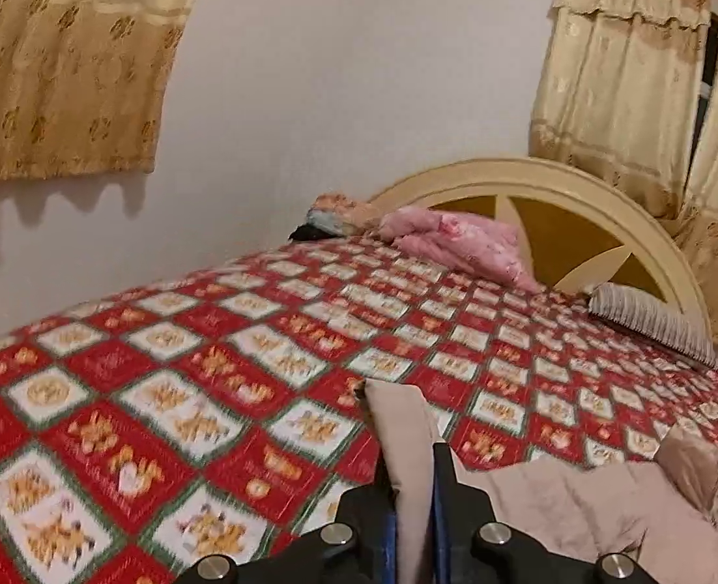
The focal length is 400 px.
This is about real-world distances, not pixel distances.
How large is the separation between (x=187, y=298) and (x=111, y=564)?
441 mm

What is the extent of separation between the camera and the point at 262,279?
2.433 ft

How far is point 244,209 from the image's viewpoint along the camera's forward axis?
1.75m

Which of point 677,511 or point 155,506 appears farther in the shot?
point 677,511

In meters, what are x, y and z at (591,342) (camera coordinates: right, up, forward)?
(0.624, -0.122, 0.957)

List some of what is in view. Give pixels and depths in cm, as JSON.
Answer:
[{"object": "bedspread", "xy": [81, 422], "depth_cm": 28.1}, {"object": "striped pillow", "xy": [653, 317], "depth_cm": 112.7}, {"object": "headboard", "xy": [537, 173], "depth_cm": 149.1}]

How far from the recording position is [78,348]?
37.8 cm

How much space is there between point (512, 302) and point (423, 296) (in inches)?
14.02

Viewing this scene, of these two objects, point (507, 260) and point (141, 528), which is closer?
point (141, 528)

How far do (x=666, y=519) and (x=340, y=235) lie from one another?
4.413 ft

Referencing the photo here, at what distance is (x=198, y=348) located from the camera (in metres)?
0.45

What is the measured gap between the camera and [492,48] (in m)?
1.50

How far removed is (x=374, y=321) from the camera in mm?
689

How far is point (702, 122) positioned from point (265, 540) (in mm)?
2044

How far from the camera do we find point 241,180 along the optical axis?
5.451 ft

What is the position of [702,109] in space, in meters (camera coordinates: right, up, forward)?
(1.455, 0.906, 1.172)

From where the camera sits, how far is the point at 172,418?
329mm

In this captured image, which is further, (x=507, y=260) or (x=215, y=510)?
(x=507, y=260)
